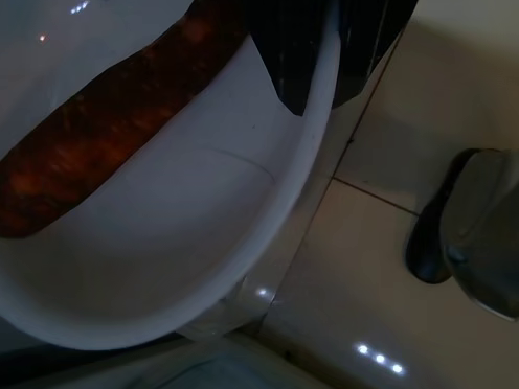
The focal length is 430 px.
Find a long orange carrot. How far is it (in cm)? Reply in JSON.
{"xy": [98, 138], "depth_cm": 11.0}
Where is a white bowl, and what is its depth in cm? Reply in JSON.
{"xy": [151, 264], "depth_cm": 11.4}
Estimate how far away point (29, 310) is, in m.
0.103
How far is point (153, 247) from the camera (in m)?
0.119
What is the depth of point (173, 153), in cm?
12.4
